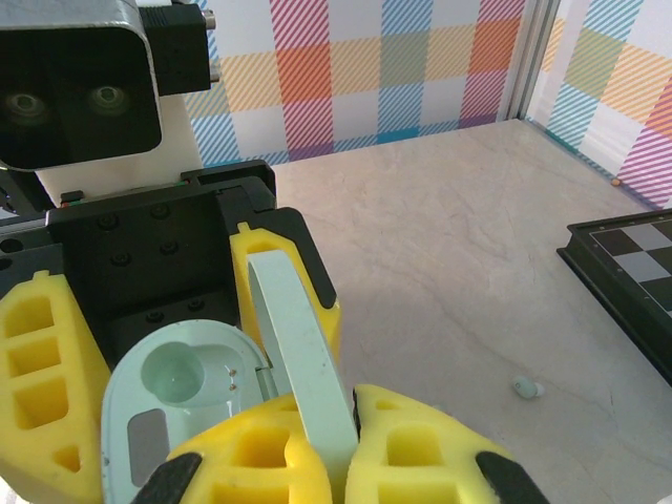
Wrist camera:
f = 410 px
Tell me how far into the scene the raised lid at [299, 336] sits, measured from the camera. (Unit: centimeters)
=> 7.4 cm.
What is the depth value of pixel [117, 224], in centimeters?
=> 13.4 cm.
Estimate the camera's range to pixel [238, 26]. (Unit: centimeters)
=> 59.9 cm.
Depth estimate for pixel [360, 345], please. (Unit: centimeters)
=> 43.4 cm.
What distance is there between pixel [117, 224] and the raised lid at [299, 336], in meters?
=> 0.092 m.
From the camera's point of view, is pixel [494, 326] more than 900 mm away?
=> No.
